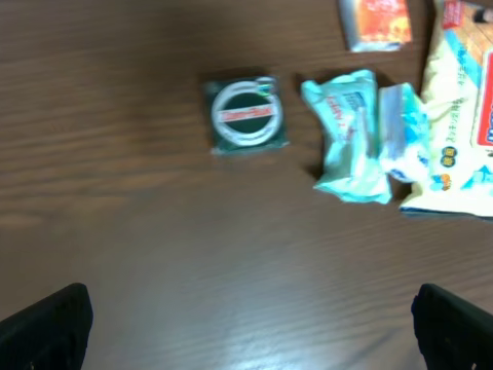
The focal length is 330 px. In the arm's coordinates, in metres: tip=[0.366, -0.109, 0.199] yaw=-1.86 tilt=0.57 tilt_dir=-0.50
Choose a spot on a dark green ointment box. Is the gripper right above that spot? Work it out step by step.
Dark green ointment box: pixel (244, 108)
Where the gripper would land: (216, 244)
Gap right in the picture ~ 0.021 m
Gap up in the picture ~ 0.118 m
Picture right, in the arm's axes = (cos(yaw), sin(yaw)) = (cos(-1.86), sin(-1.86)) = (-0.285, -0.958)
Picture up, in the arm's axes = (-sin(yaw), cos(yaw)) = (0.958, -0.285)
Move = gap right * picture right + gap up * picture up = 0.021 * (-0.285, -0.958) + 0.118 * (0.958, -0.285) = (0.107, -0.054) m
Target = tip + move = (0.366, -0.109) + (0.107, -0.054) = (0.473, -0.163) m
Distance to move = sqrt(0.107**2 + (-0.054)**2) = 0.120 m
Lined up (within 0.02 m)? 0.120 >= 0.02, so no
